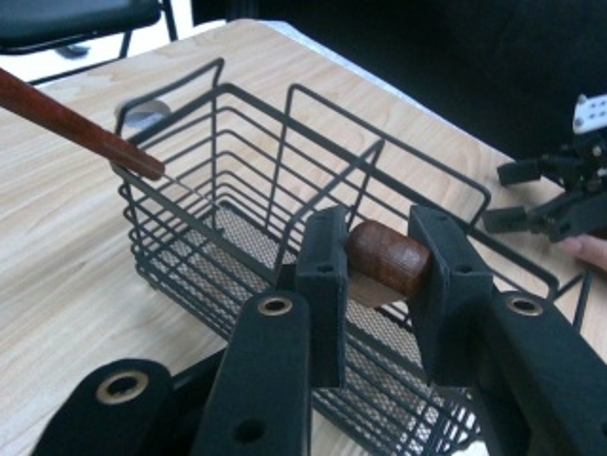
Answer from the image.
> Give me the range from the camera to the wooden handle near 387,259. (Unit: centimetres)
Around 8.9 centimetres.
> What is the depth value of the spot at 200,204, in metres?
Around 0.340 metres.
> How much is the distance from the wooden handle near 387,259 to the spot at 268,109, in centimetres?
Around 16.0 centimetres.
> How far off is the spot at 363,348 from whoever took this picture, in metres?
Around 0.276 metres.
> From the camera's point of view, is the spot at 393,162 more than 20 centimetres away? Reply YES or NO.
YES.
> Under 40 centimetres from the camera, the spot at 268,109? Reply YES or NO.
YES.
